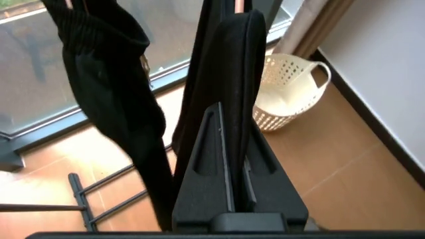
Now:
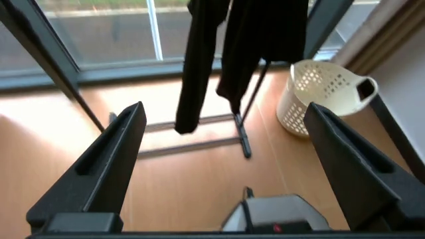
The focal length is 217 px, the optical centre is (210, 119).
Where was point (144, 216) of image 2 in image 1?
out of view
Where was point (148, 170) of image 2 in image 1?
[130, 222]
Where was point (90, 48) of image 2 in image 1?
[13, 111]
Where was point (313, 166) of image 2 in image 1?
[289, 159]
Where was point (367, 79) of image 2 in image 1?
[318, 65]
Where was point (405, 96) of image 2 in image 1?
[355, 63]
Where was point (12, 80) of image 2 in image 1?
out of view
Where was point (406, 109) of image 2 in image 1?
[358, 76]
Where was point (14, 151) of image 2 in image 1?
out of view
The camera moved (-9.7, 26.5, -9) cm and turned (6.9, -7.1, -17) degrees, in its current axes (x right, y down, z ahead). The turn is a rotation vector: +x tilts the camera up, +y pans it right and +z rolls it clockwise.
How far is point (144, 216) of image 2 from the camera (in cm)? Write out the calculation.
Match in image 1: out of view, so can't triangulate
Depth ~ 106.8 cm
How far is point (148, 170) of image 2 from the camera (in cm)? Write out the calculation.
Match in image 1: (130, 222)
Lens distortion: small
Without the rotation = (130, 222) rotated by (-6.9, 7.1, 17) degrees = (125, 225)
Shift in y = 225 - 170 = 55 px
Pixels from centre = 225 - 119 = 106 px
Depth = (focal length * move down - pixels from centre * move ahead) / shift = (217 * 26.5 - 106 * (-9)) / 55 = (5750.5 - (-954)) / 55 = 6704.5 / 55 = 121.9 cm
